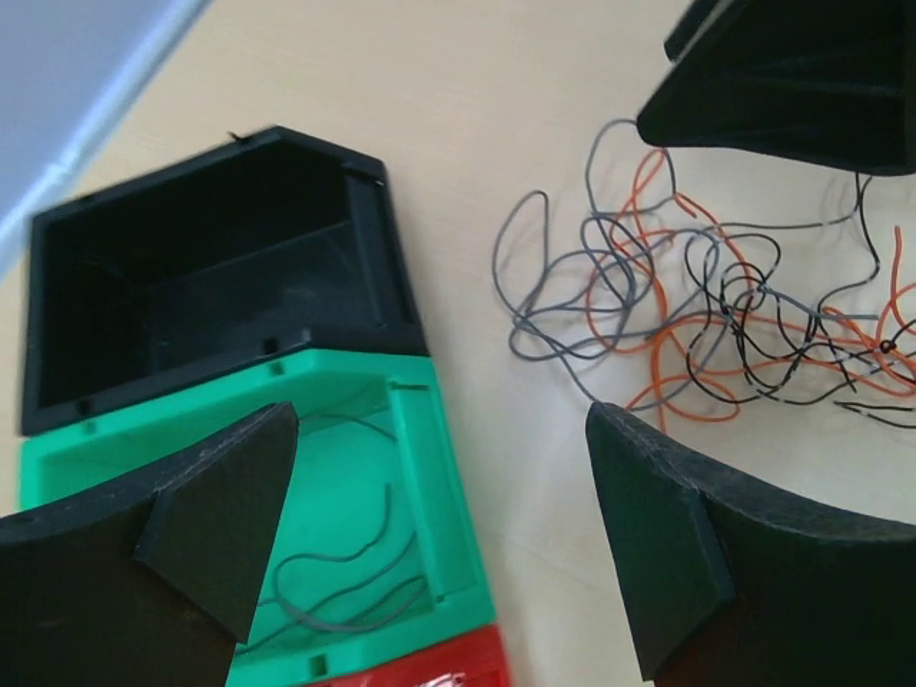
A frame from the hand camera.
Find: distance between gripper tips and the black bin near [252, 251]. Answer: approx 240 mm
